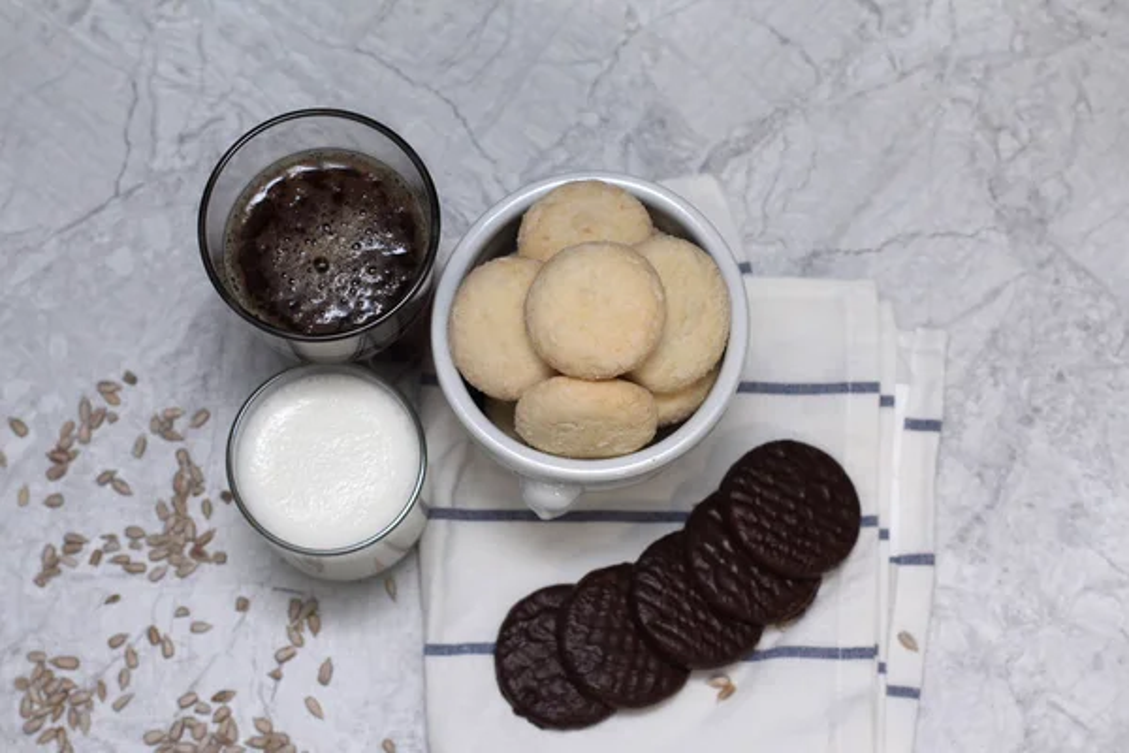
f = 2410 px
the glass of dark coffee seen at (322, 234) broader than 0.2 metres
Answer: No
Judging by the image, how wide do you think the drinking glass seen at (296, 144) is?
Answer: 0.096 metres
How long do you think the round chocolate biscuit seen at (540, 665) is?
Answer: 0.054 metres
